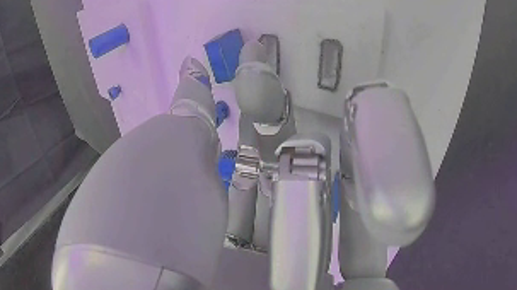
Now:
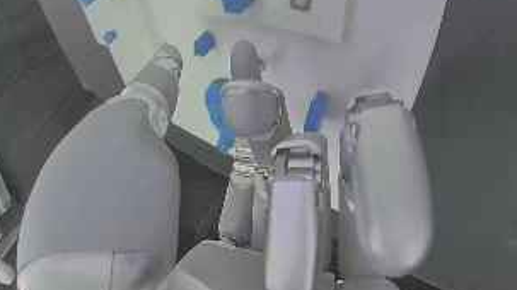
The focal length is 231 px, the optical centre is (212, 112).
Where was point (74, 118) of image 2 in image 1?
[63, 165]
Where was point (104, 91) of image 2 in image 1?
[99, 143]
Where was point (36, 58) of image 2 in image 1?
[32, 97]
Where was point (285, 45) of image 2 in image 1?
[306, 124]
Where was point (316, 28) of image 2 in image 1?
[341, 109]
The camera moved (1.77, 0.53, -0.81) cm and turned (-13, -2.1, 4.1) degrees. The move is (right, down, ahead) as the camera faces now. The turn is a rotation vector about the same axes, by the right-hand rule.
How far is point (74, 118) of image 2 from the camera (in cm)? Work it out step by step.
Match in image 1: (63, 165)
Lens distortion: too large to triangulate
Depth by eye ≈ 132.3 cm
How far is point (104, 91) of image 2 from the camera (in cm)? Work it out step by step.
Match in image 1: (99, 143)
Lens distortion: too large to triangulate
Depth by eye ≈ 50.8 cm
